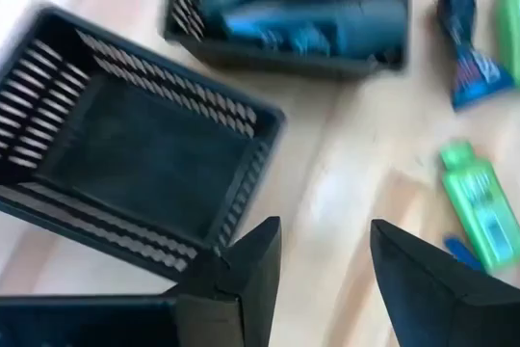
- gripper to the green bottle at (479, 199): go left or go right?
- Right.
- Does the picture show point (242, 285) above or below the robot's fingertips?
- Below.
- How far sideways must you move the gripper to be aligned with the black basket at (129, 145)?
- 0.129 meters left.
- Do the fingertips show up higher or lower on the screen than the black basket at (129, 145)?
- Lower.
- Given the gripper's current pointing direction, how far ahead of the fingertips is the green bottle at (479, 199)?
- 0.112 meters.
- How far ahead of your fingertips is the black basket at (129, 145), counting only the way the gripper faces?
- 0.116 meters.
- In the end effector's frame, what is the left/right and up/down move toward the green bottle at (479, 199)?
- 0.122 meters right; 0.038 meters down.
